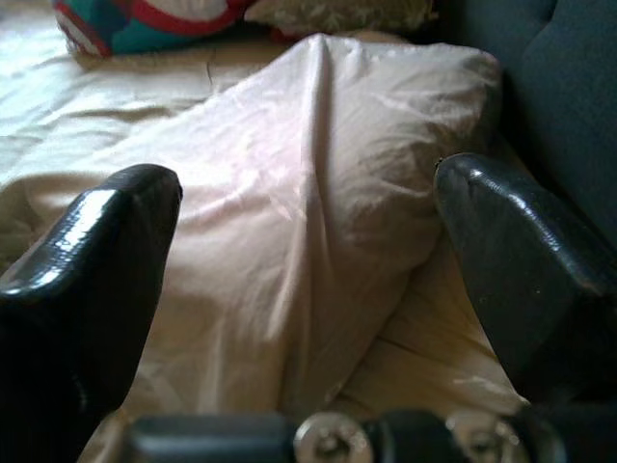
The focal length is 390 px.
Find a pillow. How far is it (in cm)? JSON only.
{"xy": [103, 28], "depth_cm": 85.4}
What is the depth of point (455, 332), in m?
0.360
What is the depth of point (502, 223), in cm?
7.2
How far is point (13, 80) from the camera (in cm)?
83.9
